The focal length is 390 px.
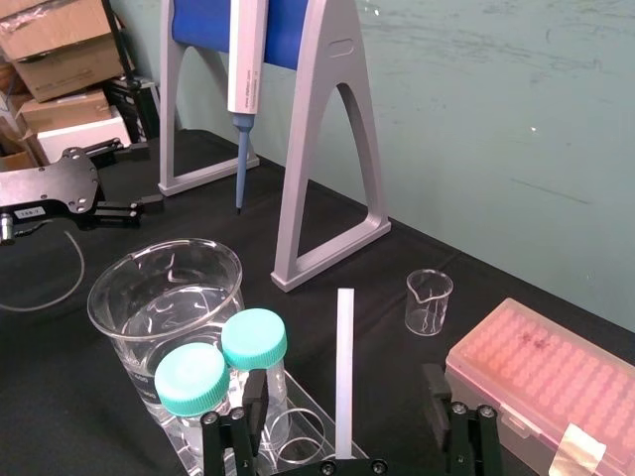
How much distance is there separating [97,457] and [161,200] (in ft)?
0.70

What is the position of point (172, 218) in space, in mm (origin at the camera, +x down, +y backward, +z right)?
(-35, -529, -202)

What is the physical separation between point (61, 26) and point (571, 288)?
174.1 cm

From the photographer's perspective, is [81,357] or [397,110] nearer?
[81,357]

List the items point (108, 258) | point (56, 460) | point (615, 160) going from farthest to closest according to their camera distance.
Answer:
point (615, 160) → point (108, 258) → point (56, 460)

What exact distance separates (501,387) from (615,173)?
440 mm

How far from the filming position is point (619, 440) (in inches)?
8.83

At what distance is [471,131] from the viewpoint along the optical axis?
2.153 ft

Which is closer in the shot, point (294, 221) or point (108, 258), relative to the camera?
point (294, 221)

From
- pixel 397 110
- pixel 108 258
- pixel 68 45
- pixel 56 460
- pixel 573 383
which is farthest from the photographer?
pixel 68 45

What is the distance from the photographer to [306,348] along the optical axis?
1.142 feet

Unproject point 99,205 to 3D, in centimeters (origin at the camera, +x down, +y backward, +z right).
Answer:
(-3.5, -34.8, -19.9)

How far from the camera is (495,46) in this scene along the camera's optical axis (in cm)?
56.9

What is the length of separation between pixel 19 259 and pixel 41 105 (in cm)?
131.4

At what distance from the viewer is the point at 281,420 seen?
232 mm

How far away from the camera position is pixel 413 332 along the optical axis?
0.36m

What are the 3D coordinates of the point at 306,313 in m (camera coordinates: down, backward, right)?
(0.068, -0.381, -0.015)

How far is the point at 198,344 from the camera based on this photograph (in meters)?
0.20

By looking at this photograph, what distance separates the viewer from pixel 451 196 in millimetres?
747

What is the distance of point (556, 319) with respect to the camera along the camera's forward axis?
36.1cm

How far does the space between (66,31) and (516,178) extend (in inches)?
62.04

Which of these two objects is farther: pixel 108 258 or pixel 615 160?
pixel 615 160

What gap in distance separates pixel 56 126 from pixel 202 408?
1.67 metres
